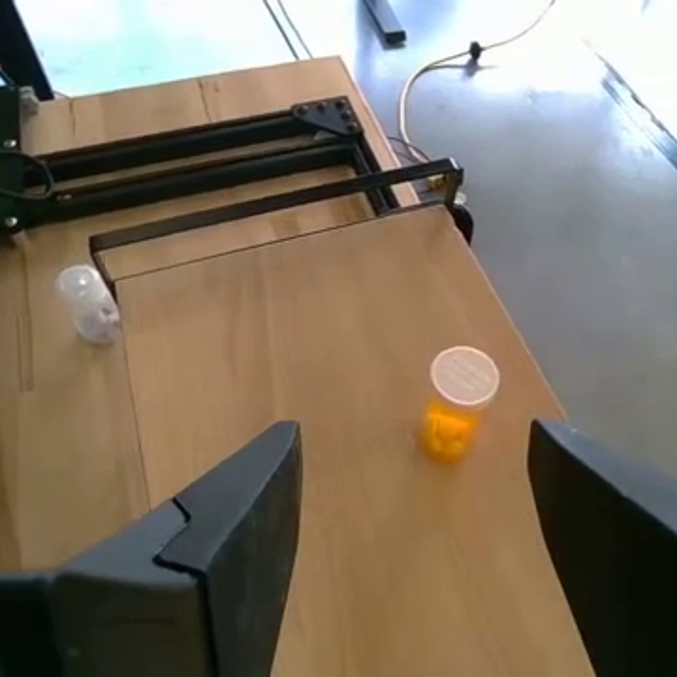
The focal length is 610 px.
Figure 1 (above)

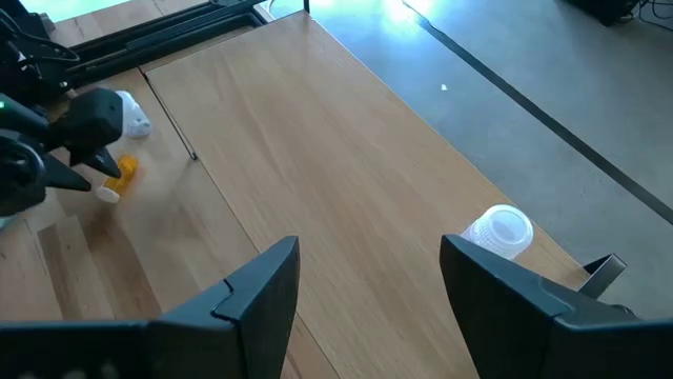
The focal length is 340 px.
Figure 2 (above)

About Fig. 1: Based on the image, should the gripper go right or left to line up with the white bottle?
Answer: Left
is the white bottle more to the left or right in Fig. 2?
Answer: Right
